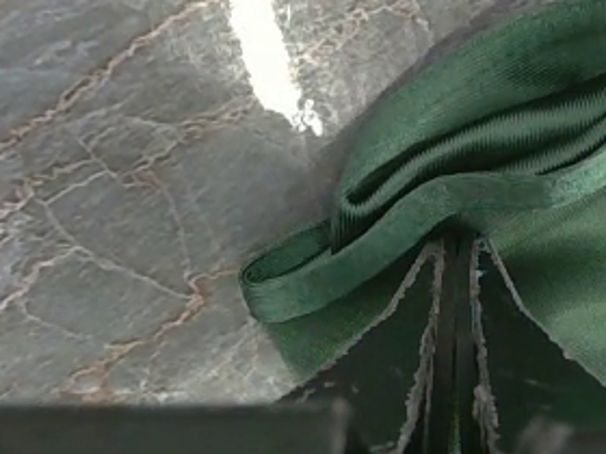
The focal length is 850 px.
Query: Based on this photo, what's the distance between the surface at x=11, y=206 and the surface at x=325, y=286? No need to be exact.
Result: Roughly 5 centimeters in a straight line.
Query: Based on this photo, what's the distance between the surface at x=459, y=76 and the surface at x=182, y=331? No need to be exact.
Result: Roughly 6 centimeters in a straight line.
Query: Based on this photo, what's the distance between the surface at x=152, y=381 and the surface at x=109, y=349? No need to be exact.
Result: Roughly 1 centimeter in a straight line.
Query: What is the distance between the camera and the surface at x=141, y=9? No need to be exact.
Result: 13 centimeters or so.
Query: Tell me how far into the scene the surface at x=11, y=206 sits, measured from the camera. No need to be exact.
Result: Close to 13 centimeters.
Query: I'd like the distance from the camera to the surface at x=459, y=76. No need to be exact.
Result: Estimated at 14 centimeters.
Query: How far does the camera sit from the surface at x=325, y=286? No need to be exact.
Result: 14 centimeters.
